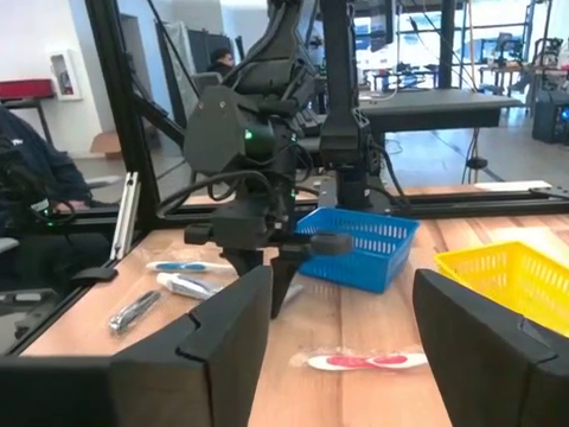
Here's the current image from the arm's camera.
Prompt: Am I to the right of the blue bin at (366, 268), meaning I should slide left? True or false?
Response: False.

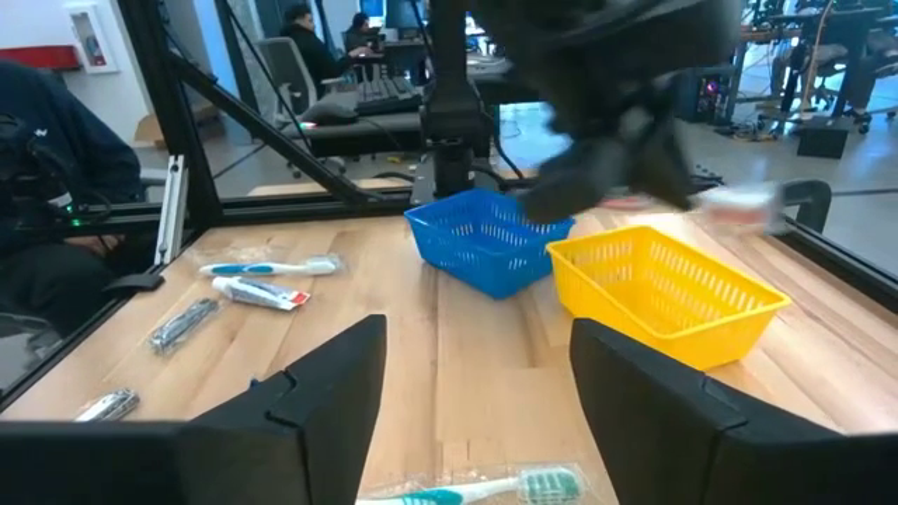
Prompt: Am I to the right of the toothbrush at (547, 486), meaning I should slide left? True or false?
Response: False.

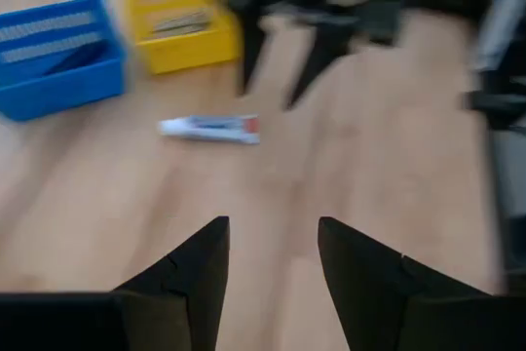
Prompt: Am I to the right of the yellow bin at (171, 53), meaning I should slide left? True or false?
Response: True.

